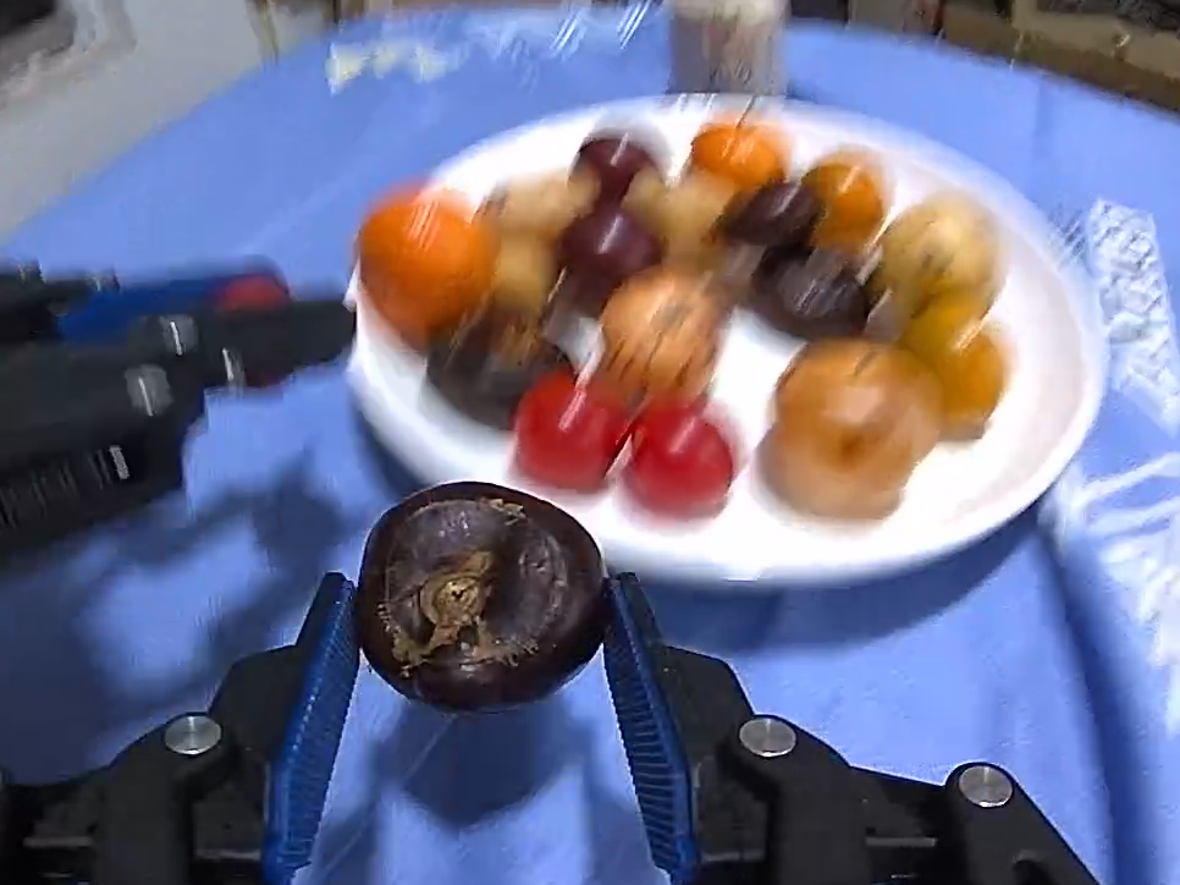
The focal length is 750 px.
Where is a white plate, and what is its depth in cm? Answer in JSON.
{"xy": [964, 516], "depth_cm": 14.6}
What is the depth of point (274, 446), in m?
0.252
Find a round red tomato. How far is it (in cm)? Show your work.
Pixel: (571, 433)
Opposite edges: (516, 410), (616, 456)
Apparent span = sqrt((616 - 516)**2 + (456 - 410)**2) = 110 px
Real span ~ 2.9 cm
Depth = focal length * real span / apparent span = 750 * 2.9 / 110 = 19.8 cm
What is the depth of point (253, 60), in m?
1.413
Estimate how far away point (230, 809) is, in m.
0.068
